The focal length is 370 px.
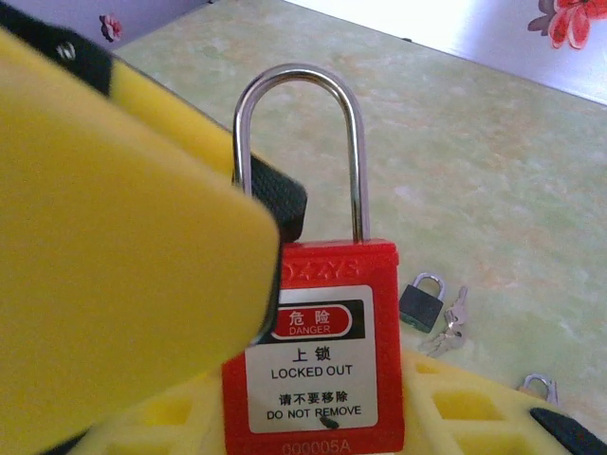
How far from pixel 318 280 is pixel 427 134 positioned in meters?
0.41

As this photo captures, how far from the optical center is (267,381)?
7.4 centimetres

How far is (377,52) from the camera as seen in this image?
1.835 feet

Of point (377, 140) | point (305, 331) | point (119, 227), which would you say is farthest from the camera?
point (377, 140)

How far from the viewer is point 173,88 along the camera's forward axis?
0.49 m

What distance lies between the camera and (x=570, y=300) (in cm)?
31.3

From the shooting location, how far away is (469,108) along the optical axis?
479 millimetres

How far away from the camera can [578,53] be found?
1.557 feet

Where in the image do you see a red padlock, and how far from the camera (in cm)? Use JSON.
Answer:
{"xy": [318, 361], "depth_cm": 7.5}

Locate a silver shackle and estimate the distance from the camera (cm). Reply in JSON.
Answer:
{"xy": [301, 72], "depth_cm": 8.3}

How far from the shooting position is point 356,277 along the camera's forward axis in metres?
0.07

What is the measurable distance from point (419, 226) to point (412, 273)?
56 mm

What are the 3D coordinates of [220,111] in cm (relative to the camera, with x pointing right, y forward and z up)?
(-10.7, 46.2, 14.6)

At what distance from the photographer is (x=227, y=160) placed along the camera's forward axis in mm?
93

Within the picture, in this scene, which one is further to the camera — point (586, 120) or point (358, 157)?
point (586, 120)

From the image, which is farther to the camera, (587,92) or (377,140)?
(587,92)

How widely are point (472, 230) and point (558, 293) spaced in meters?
0.09

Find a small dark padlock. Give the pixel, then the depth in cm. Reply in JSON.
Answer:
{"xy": [422, 301], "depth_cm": 29.7}

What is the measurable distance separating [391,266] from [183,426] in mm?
48

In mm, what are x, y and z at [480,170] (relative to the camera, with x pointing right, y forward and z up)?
(193, 408, 64)
